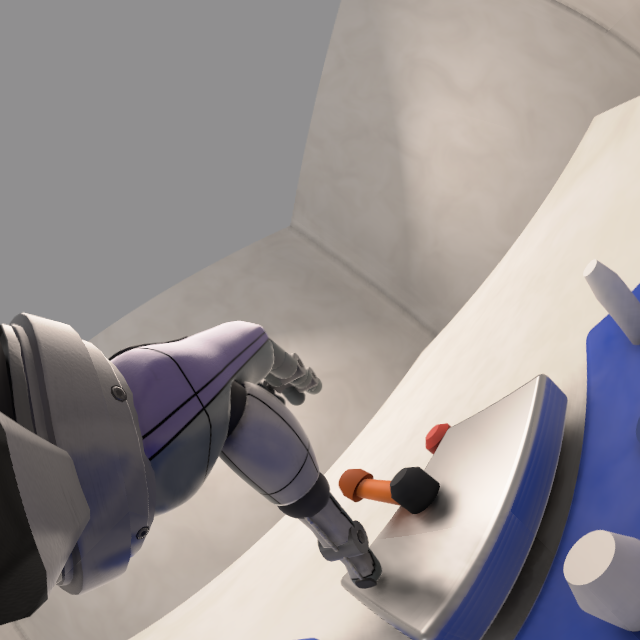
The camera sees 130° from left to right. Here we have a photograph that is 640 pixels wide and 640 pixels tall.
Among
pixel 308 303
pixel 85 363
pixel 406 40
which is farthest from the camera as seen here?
pixel 308 303

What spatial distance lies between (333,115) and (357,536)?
2.625 metres

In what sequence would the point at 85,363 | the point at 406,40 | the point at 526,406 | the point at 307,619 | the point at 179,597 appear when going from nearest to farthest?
the point at 85,363
the point at 526,406
the point at 307,619
the point at 179,597
the point at 406,40

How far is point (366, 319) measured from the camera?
2.509 metres

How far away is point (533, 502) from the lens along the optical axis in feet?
0.238

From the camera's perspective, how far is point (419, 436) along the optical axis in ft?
1.241

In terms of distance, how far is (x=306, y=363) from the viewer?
6.970 feet

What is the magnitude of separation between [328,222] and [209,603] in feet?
9.419

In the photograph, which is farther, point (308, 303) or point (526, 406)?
point (308, 303)

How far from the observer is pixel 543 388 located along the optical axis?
10.9cm

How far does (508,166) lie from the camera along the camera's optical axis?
1.367 m

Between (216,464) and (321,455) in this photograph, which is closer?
(216,464)

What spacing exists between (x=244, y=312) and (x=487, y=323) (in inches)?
79.84

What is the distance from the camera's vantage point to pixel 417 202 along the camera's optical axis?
199.0 cm

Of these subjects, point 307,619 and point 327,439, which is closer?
point 307,619

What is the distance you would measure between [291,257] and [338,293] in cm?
61.9

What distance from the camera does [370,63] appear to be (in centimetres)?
148.5

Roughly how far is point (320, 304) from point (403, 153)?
4.772 feet

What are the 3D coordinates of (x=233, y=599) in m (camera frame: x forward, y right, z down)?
(0.312, -0.156, 0.503)

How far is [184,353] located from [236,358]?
0.024m

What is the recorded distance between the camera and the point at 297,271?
2686 mm

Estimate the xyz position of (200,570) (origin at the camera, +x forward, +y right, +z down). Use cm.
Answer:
(110.3, -71.0, 148.9)

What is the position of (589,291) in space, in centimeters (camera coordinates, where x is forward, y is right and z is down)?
(16.9, 23.9, -2.5)
